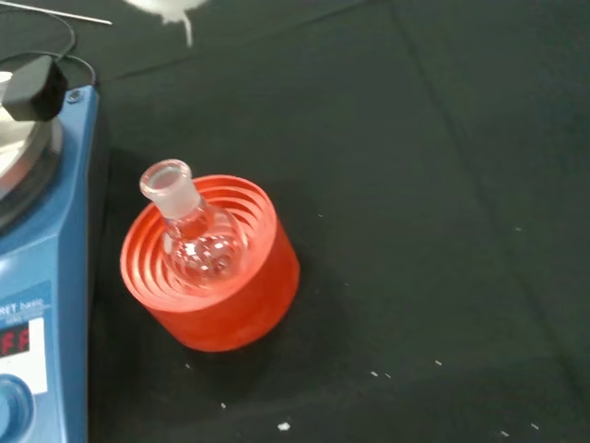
**Question:** Estimate how far pixel (421, 29) lies from the blue hotplate stirrer at (29, 277) in the physical scene.
**Answer:** 34.7 cm.

